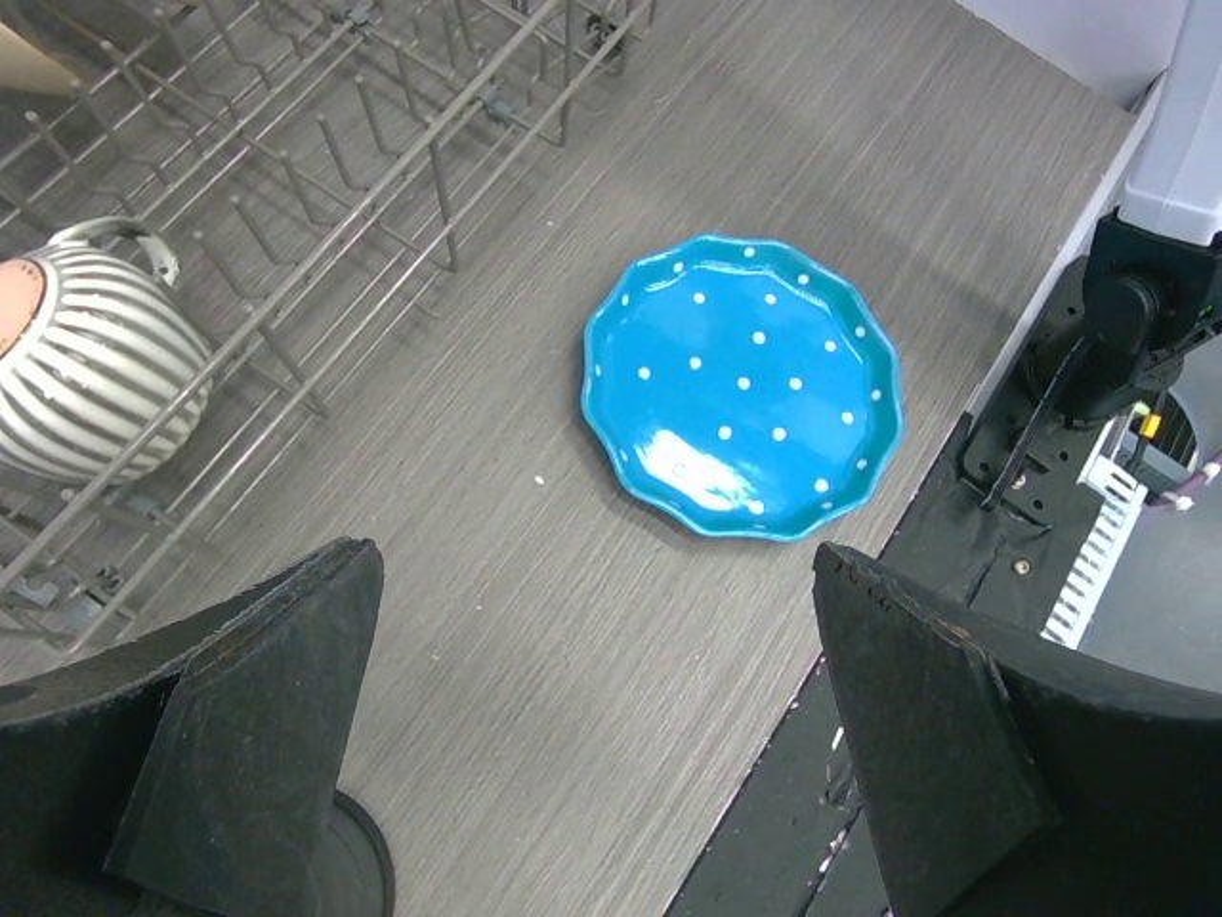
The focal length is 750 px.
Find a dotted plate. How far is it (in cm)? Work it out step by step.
Pixel: (739, 392)
Endpoints: (585, 381), (898, 393)
Size in the image = √((898 − 585)² + (393 − 381)²) = 313 px
True size ≈ 19.2 cm
Distance from the camera = focal length × true size ÷ size in the image = 750 × 19.2 ÷ 313 = 46.0 cm
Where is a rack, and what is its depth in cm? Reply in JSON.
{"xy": [316, 151], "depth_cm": 47.8}
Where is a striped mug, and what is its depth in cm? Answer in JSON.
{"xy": [100, 352], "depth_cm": 29.4}
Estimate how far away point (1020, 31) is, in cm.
61.8
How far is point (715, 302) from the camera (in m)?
0.472
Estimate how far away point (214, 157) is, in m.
0.466
